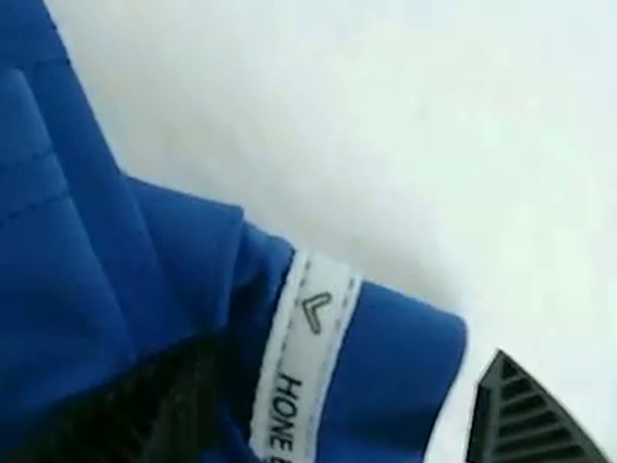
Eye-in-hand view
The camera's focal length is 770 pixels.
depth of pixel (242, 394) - 119 mm
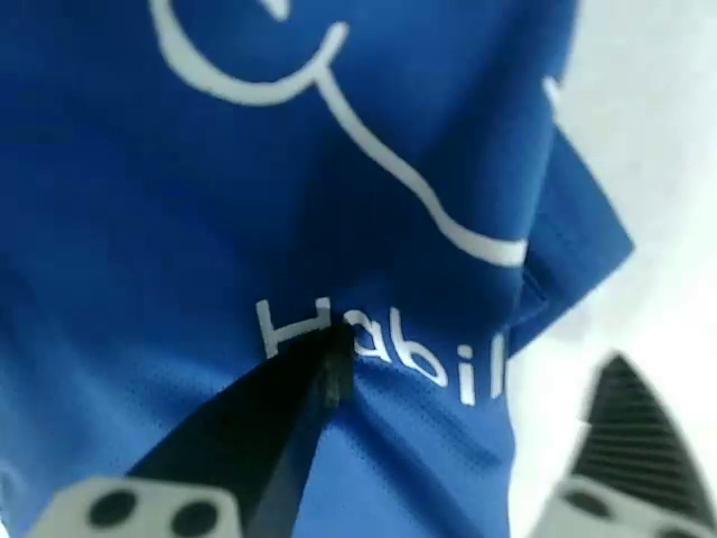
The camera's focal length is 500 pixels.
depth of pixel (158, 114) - 102 mm
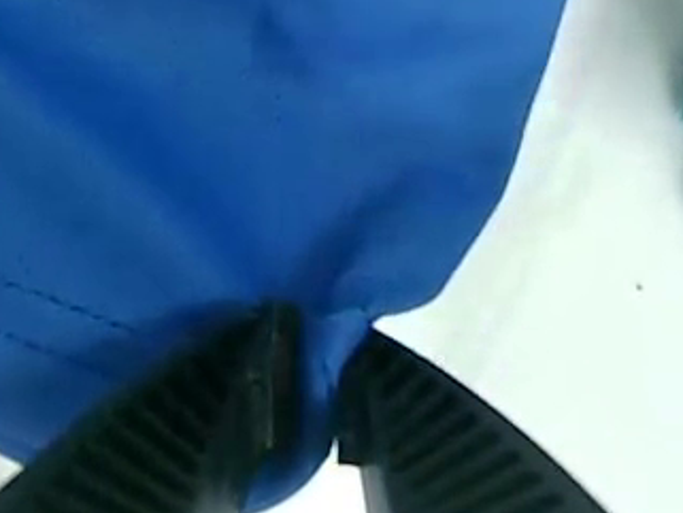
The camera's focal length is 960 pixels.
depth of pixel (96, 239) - 161 mm
